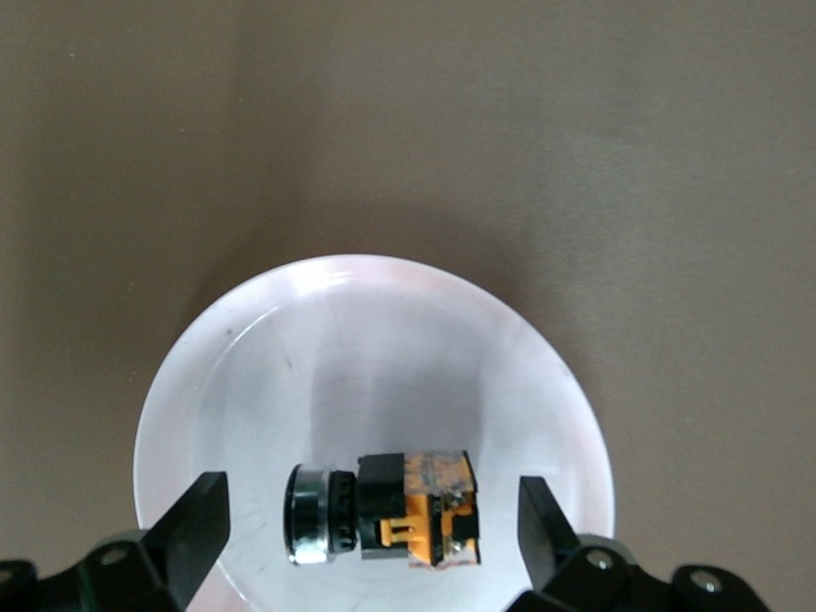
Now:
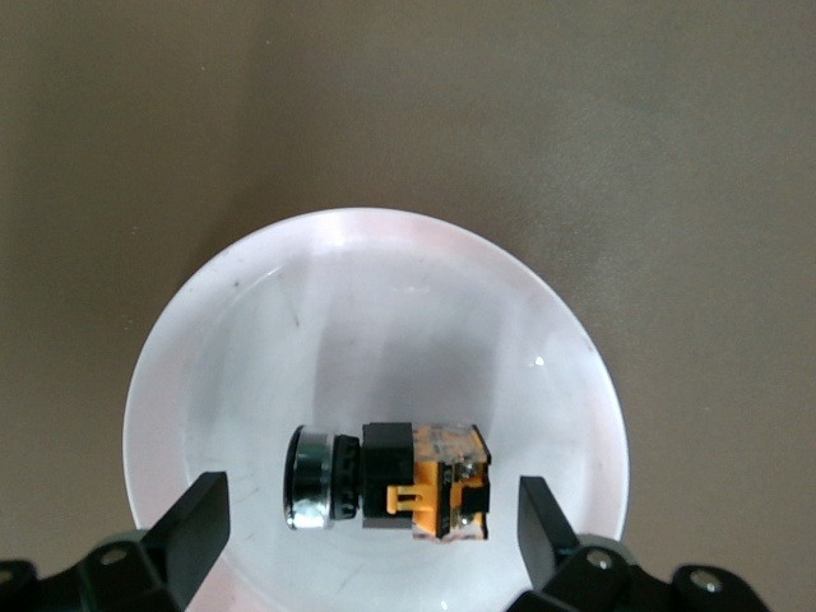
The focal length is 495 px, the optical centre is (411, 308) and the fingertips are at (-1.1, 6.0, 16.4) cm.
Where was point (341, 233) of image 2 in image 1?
[323, 278]
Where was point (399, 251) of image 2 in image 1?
[380, 291]
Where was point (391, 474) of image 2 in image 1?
[383, 508]
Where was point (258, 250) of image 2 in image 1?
[246, 300]
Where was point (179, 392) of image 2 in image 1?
[183, 436]
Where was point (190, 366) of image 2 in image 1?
[192, 412]
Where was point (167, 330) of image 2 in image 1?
[168, 380]
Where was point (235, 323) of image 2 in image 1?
[231, 368]
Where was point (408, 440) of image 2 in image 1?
[400, 473]
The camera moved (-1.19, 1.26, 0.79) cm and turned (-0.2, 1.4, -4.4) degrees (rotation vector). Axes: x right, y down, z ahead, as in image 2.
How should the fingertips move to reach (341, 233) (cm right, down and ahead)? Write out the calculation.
Match in image 1: (323, 278)
Lens distortion: small
Corrected for the turn = (323, 278) rotated by (0.2, -1.4, 4.4) degrees = (313, 269)
Disparity in y = 269 − 233 = 36 px
Pixels from centre = 269 − 308 = -39 px
Depth = (focal length × move down − pixels from centre × move ahead) / disparity = (495 × 1.26 − (-39) × 0.79) / 36 = (623.7 − (-30.81)) / 36 = 654.51 / 36 = 18.2 cm
Right of the camera = (x − centre x) × depth / focal length = (341 − 411) × 18.2 / 495 = -2.6 cm
Down from the camera = (y − centre y) × depth / focal length = (233 − 308) × 18.2 / 495 = -2.8 cm
Offset = (right, down, depth) − fingertips = (-2.6, -2.8, 18.2) − (-1.1, 6.0, 16.4) = (-1.5, -8.8, 1.8) cm
Would closing now pinch that exact spot? no
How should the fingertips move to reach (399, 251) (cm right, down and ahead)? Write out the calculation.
Match in image 1: (380, 291)
Lens distortion: small
Corrected for the turn = (380, 291) rotated by (0.2, -1.4, 4.4) degrees = (369, 286)
Disparity in y = 286 − 251 = 35 px
Pixels from centre = 286 − 308 = -22 px
Depth = (focal length × move down − pixels from centre × move ahead) / disparity = (495 × 1.26 − (-22) × 0.79) / 35 = (623.7 − (-17.38)) / 35 = 641.08 / 35 = 18.3 cm
Right of the camera = (x − centre x) × depth / focal length = (399 − 411) × 18.3 / 495 = -0.4 cm
Down from the camera = (y − centre y) × depth / focal length = (251 − 308) × 18.3 / 495 = -2.1 cm
Offset = (right, down, depth) − fingertips = (-0.4, -2.1, 18.3) − (-1.1, 6.0, 16.4) = (0.7, -8.1, 1.9) cm
Would closing now pinch that exact spot? no
